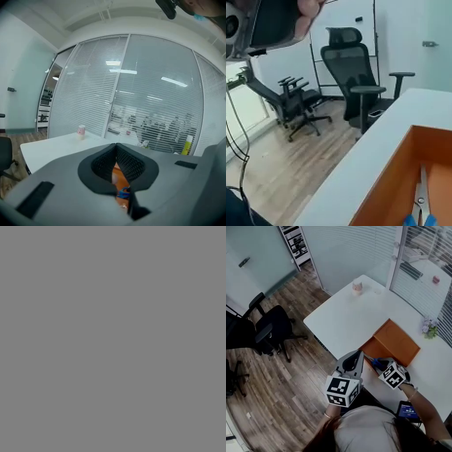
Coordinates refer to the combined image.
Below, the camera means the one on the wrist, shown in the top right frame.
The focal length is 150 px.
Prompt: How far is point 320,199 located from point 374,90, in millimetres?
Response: They're about 806 millimetres apart.

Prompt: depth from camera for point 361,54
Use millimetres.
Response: I'd estimate 1413 millimetres.

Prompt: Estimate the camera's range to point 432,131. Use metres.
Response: 0.146 metres.

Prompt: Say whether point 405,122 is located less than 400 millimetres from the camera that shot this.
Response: Yes

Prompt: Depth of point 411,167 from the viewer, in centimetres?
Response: The depth is 16.6 centimetres.

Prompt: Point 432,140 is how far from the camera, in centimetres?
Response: 15.0 centimetres from the camera.

